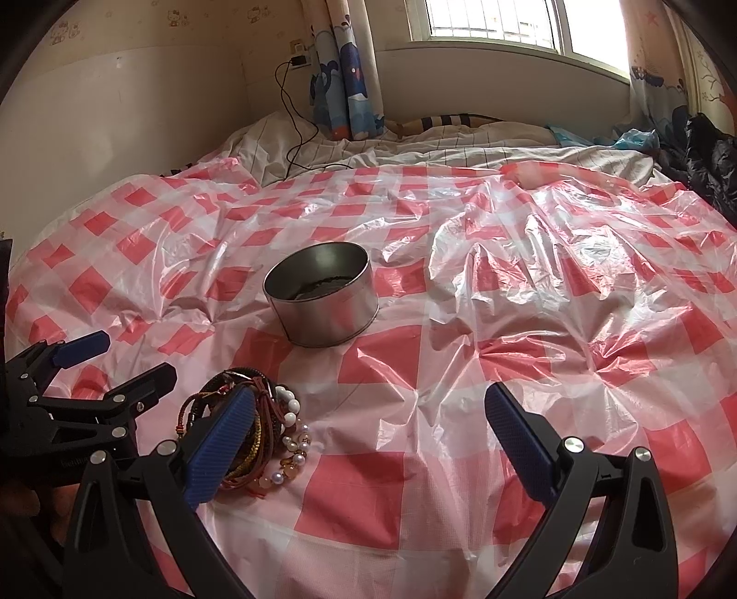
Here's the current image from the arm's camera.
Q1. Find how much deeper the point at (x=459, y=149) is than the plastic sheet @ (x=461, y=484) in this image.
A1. 56.0 centimeters

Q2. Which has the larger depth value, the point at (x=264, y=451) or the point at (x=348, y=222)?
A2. the point at (x=348, y=222)

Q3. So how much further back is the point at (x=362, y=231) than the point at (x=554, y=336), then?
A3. 19.5 centimeters

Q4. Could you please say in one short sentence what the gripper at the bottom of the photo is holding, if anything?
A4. The gripper's jaws are open and it doesn't appear to be holding anything.

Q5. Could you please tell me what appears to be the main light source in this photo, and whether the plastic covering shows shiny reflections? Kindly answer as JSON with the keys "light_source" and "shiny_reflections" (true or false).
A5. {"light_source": "daylight from the window at the back", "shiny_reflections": true}

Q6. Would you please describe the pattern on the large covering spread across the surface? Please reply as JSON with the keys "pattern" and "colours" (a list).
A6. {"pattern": "checked", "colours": ["red", "white"]}

